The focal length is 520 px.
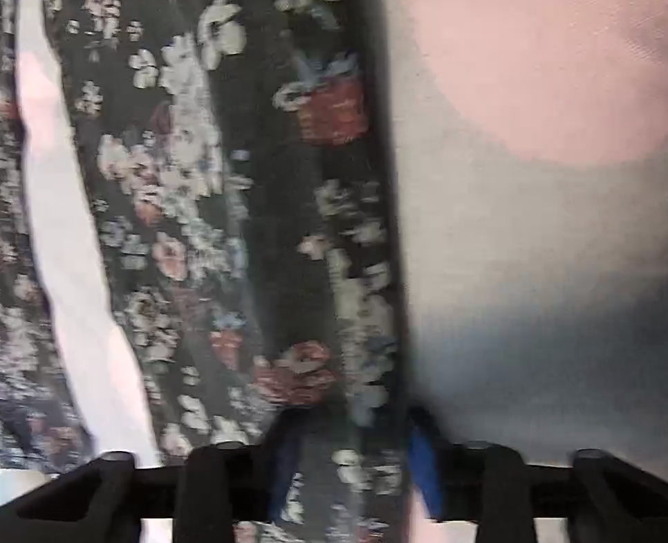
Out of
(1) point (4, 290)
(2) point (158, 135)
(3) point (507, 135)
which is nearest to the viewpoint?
(3) point (507, 135)

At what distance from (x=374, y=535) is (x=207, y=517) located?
4.46 inches

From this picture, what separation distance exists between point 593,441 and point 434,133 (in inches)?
3.47

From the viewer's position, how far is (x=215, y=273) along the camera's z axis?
175 mm

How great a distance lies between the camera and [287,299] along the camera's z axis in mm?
139

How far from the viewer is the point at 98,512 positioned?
71 millimetres

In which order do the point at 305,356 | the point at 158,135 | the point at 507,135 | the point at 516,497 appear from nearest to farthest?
the point at 516,497, the point at 507,135, the point at 305,356, the point at 158,135

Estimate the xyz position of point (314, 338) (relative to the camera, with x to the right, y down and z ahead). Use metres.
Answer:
(-0.006, 0.019, 0.142)

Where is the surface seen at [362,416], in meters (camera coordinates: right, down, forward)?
(0.008, 0.042, 0.145)

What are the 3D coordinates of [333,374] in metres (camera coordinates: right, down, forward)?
(0.000, 0.029, 0.145)

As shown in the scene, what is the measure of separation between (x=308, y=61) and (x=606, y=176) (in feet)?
0.237

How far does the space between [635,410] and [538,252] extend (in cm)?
4.6

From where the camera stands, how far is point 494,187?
0.114 m

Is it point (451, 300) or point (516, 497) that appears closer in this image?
point (516, 497)

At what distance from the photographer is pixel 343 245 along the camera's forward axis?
13.2cm

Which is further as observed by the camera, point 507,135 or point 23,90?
point 23,90

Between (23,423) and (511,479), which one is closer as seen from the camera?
(511,479)

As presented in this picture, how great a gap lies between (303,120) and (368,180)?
0.87 inches

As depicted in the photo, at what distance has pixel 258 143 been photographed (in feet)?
0.410

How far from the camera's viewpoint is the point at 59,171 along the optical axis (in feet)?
0.874

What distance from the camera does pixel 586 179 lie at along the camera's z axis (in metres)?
0.099

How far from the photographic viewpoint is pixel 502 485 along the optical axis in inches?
3.23

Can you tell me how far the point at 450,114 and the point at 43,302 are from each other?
349 millimetres
